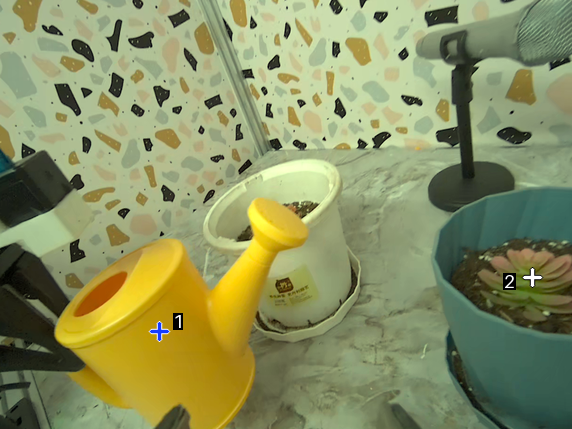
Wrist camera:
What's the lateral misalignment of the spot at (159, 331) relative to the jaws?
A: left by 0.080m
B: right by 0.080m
A: left by 0.080m
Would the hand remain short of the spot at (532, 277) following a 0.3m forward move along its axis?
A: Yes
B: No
B: No
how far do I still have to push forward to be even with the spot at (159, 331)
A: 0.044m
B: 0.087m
B: 0.087m
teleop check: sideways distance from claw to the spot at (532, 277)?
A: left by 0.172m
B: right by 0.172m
B: right by 0.172m
